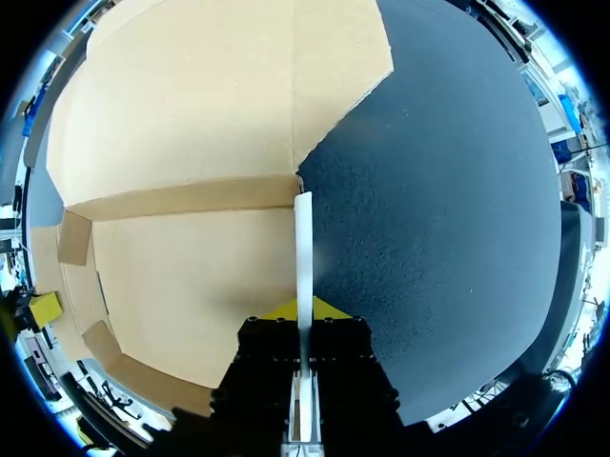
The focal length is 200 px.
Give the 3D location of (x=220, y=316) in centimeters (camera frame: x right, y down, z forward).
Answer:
(-5.1, 5.2, 10.2)

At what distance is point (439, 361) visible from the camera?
0.11 metres

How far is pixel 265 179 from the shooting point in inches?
3.95

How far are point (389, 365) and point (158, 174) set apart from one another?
0.668ft

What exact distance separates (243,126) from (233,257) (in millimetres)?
74

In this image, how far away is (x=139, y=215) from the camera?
10.0 centimetres

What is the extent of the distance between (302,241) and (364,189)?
57 millimetres

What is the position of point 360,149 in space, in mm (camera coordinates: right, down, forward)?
(31, -47, 108)

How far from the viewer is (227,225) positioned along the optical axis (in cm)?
9.9

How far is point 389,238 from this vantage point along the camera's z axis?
0.357 ft

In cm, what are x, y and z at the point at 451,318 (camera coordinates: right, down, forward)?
(10.9, 6.8, 11.1)

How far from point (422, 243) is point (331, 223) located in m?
0.06

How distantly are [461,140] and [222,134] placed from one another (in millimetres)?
169

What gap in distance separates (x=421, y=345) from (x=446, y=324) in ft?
0.08

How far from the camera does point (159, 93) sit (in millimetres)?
97

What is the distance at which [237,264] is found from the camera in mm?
100

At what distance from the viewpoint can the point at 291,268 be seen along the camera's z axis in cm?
10.2

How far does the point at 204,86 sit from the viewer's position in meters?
0.10
